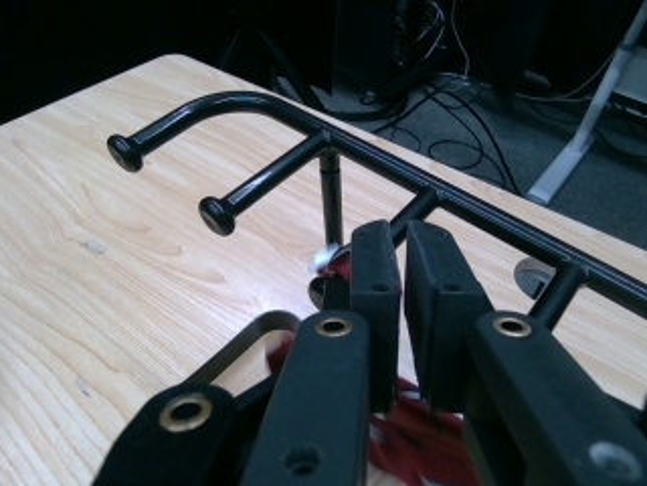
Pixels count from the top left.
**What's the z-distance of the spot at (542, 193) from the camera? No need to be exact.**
Around 1.32 m.

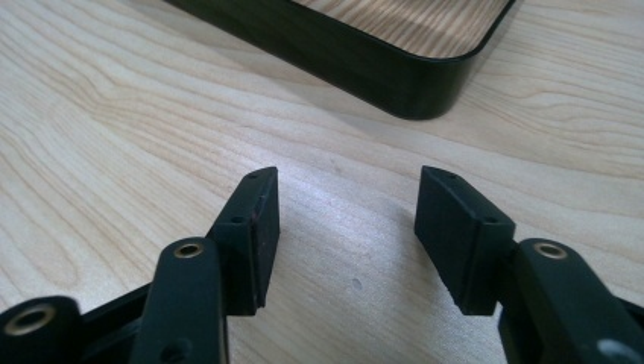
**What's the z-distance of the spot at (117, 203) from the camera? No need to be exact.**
Around 0.12 m.

